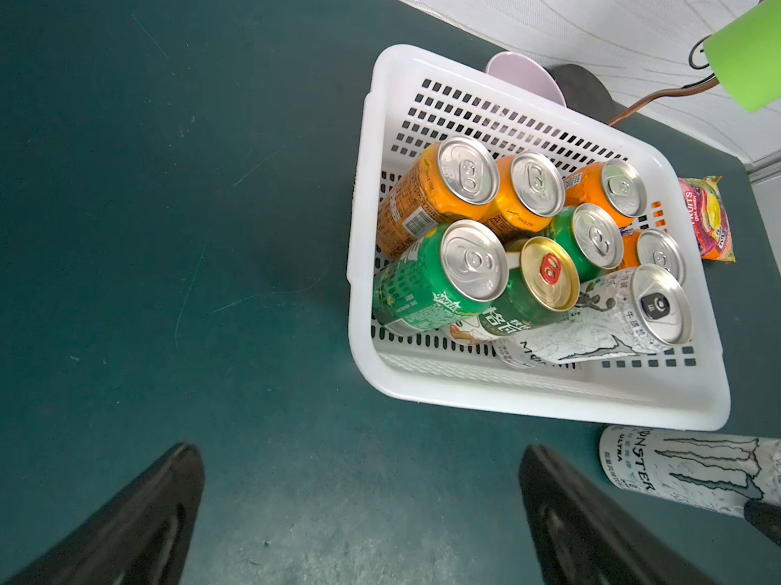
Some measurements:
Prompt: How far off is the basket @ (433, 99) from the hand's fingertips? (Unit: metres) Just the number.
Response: 0.302

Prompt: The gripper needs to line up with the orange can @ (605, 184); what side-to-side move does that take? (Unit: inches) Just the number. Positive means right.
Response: 8.4

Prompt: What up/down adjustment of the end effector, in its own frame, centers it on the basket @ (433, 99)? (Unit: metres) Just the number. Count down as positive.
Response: -0.079

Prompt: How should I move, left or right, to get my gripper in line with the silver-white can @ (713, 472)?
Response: right

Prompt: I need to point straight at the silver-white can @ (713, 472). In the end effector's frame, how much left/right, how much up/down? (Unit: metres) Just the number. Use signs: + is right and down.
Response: 0.276, 0.165

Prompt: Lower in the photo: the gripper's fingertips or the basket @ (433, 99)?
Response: The gripper's fingertips

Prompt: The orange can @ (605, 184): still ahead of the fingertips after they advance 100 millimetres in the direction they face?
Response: Yes

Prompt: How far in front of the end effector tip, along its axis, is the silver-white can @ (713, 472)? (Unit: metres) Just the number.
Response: 0.109

